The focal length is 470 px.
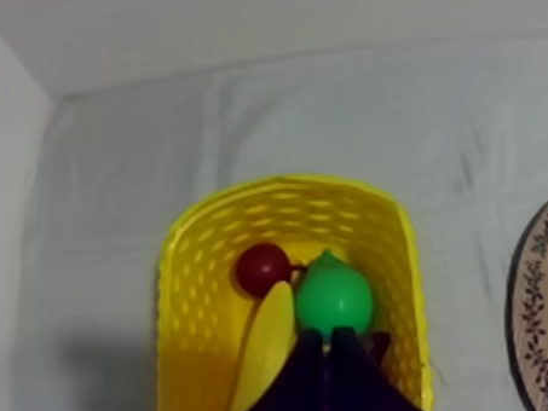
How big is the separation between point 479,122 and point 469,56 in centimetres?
9.6

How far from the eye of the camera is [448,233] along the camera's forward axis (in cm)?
42.8

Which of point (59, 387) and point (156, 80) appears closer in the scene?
point (59, 387)

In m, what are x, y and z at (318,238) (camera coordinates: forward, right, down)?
(0.423, 0.040, 0.030)

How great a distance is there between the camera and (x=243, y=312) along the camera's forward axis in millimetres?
427

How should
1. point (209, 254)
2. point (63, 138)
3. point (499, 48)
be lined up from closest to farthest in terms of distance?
point (209, 254)
point (499, 48)
point (63, 138)

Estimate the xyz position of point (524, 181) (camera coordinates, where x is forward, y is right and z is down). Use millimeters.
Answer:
(430, 255, -24)

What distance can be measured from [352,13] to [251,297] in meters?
0.33

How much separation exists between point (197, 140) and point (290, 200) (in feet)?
0.61

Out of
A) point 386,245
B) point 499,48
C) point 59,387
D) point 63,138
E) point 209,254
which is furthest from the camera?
point 63,138

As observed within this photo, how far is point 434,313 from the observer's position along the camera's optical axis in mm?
402

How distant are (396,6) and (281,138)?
19.9cm

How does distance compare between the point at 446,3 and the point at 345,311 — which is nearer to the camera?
the point at 345,311

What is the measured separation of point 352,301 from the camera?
36.3 centimetres

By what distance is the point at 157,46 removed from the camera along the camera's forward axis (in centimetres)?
52.8

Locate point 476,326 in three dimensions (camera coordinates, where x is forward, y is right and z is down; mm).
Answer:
(388, 182, 112)

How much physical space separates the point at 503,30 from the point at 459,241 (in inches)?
10.96

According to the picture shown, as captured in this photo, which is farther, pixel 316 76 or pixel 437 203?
pixel 316 76

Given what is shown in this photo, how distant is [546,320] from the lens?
1.205ft

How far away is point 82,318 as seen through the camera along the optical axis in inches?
18.34

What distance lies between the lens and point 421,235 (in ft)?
1.42

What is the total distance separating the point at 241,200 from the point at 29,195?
336 millimetres

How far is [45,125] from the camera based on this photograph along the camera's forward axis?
583mm
